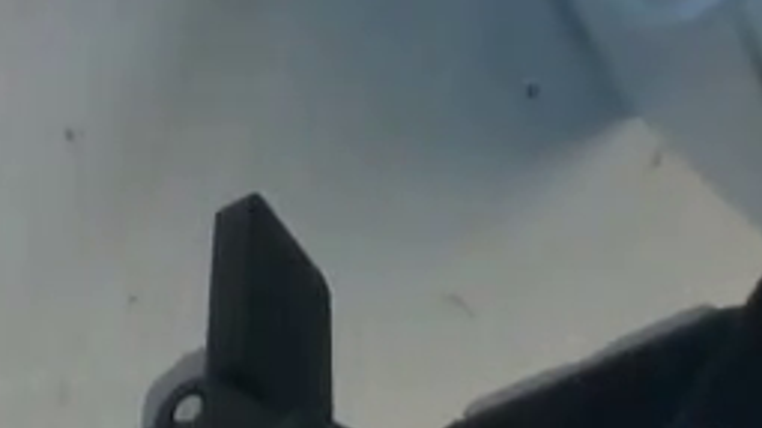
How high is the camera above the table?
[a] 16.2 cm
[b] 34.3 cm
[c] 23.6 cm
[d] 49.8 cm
[d] 49.8 cm
